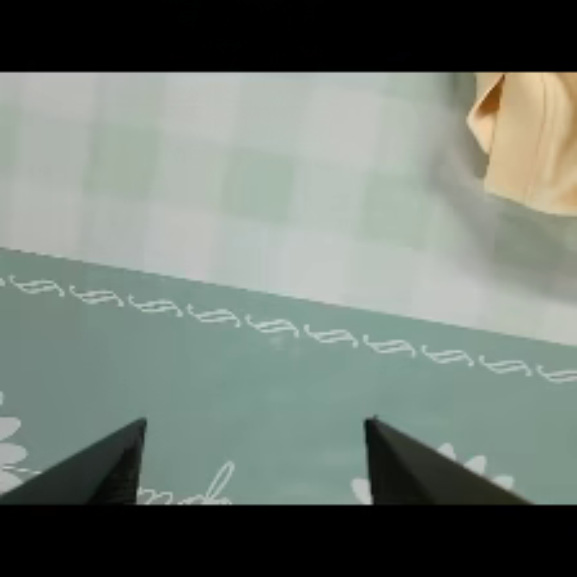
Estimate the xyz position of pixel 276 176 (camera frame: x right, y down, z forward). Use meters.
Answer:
(0.015, -0.083, 0.341)

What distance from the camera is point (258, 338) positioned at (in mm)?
359

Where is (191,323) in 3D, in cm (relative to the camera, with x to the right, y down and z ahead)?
(-3.6, 0.2, 35.8)

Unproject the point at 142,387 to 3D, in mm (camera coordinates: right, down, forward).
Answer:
(-66, 41, 364)

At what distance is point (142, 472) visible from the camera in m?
0.372

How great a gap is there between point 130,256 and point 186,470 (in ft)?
0.452

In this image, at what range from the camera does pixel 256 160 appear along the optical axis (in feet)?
1.113

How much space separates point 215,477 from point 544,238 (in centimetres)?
24.5

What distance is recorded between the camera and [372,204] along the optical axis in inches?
13.51

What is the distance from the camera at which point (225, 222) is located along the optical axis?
0.346 meters

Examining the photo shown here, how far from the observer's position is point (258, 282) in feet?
1.157

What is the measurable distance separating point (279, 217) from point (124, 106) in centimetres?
10.7

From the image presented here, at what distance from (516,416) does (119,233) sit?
10.47 inches

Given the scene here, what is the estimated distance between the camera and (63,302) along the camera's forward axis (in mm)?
357

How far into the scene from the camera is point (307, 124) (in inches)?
13.20

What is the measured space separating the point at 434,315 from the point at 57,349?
9.02 inches

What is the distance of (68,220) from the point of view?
34.7 cm

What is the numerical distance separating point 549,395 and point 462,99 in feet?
0.606
